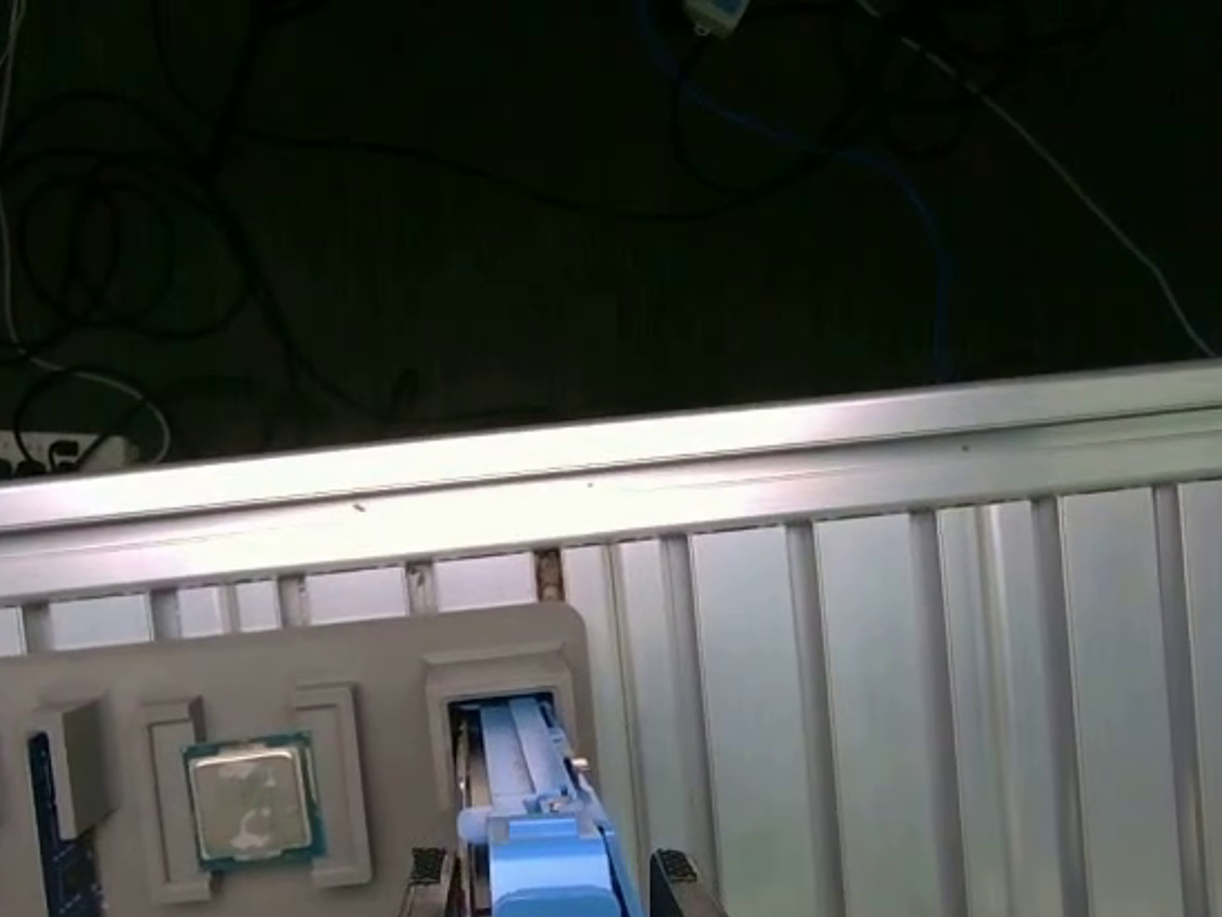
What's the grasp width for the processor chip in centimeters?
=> 4 cm
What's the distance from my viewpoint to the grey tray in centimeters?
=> 26 cm
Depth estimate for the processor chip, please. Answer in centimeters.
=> 25 cm
